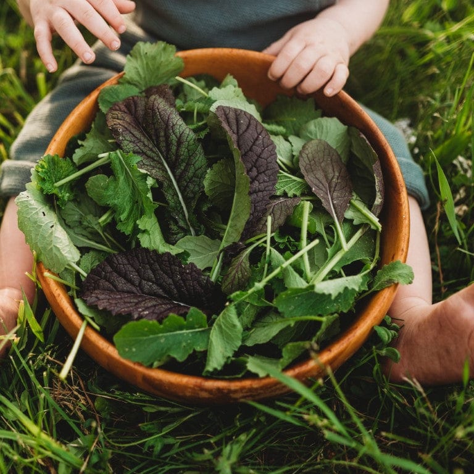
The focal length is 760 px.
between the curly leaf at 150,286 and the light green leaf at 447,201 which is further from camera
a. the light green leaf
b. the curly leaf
a
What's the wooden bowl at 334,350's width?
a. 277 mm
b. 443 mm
a
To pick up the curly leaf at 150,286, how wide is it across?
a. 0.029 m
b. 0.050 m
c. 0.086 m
b
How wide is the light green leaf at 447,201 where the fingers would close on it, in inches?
0.4 in
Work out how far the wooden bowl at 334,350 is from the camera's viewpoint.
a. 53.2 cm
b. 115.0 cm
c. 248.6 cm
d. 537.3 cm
a
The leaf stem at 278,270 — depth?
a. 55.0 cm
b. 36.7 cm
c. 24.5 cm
a
